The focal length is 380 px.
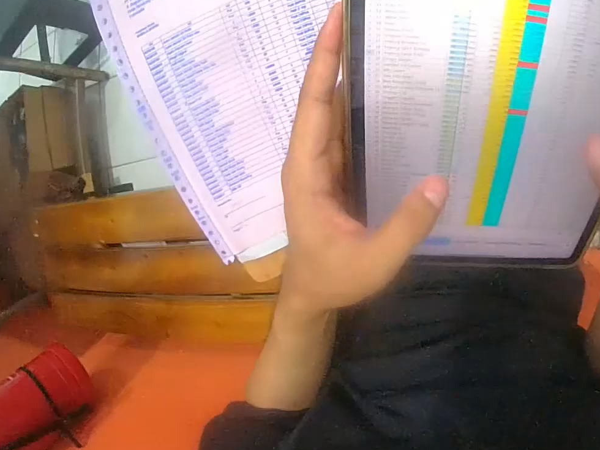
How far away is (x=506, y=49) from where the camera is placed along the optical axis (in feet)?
0.45

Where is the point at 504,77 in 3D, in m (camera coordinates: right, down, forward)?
(0.093, -0.069, 0.148)

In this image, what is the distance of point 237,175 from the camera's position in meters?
0.34

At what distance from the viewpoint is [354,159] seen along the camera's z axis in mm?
206

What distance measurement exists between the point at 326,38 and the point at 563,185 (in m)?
0.16

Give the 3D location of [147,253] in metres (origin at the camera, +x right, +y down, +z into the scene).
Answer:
(-0.329, 0.067, 0.755)

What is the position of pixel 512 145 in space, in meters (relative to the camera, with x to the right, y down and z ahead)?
(0.110, -0.041, 0.172)

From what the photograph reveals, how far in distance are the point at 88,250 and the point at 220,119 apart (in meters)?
0.64

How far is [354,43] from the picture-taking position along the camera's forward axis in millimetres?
158

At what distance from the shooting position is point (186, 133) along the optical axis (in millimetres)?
314

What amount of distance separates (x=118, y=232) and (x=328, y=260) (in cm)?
66.1

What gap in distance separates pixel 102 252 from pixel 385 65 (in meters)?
0.79

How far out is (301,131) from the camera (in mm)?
179

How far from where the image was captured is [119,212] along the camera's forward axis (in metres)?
0.70

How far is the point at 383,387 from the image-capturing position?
30.8 cm

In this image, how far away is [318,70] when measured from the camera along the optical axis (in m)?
0.17
